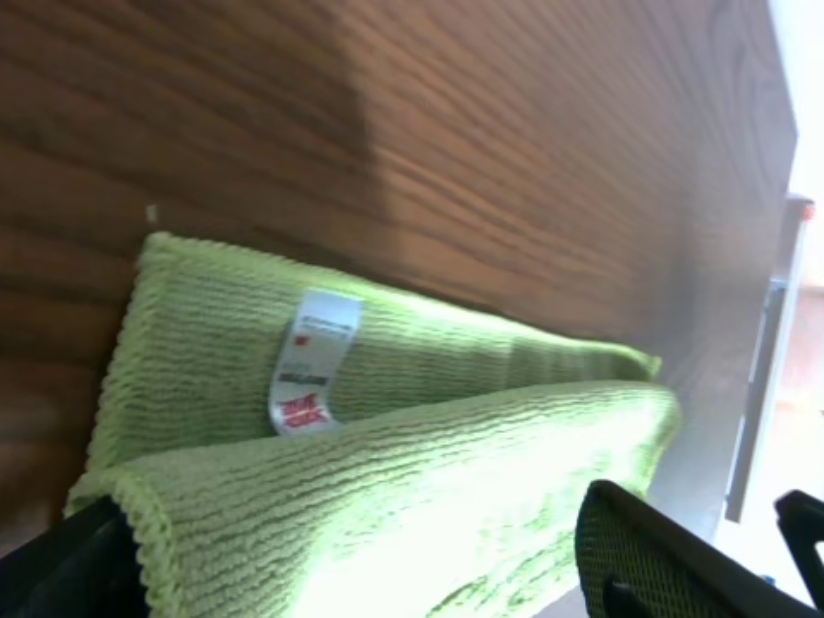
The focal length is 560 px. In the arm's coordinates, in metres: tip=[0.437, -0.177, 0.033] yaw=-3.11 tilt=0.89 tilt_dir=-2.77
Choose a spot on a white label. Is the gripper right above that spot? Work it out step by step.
White label: pixel (327, 316)
Going straight down, the gripper lands at: (319, 487)
Gap right in the picture ~ 0.028 m
Gap up in the picture ~ 0.024 m
Picture right, in the arm's axes = (cos(yaw), sin(yaw)) = (cos(-3.11), sin(-3.11)) = (-1.000, -0.032)
Picture up, in the arm's axes = (-sin(yaw), cos(yaw)) = (0.032, -1.000)
Move = gap right * picture right + gap up * picture up = 0.028 * (-1.000, -0.032) + 0.024 * (0.032, -1.000) = (-0.027, -0.025) m
New position = tip + move = (0.437, -0.177) + (-0.027, -0.025) = (0.410, -0.202) m
Length of the move = sqrt((-0.027)**2 + (-0.025)**2) = 0.037 m
Lined up (within 0.02 m)? 0.037 >= 0.02, so no
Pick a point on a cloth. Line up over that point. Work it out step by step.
Cloth: pixel (395, 515)
Going straight down, the gripper lands at: (319, 487)
Gap right in the picture ~ 0.025 m
Gap up in the picture ~ -0.018 m
Picture right, in the arm's axes = (cos(yaw), sin(yaw)) = (cos(-3.11), sin(-3.11)) = (-1.000, -0.032)
Picture up, in the arm's axes = (-sin(yaw), cos(yaw)) = (0.032, -1.000)
Move = gap right * picture right + gap up * picture up = 0.025 * (-1.000, -0.032) + (-0.018) * (0.032, -1.000) = (-0.026, 0.017) m
New position = tip + move = (0.437, -0.177) + (-0.026, 0.017) = (0.411, -0.160) m
Length of the move = sqrt((-0.026)**2 + 0.017**2) = 0.031 m
Lined up before the move (within 0.02 m)? 0.031 >= 0.02, so no
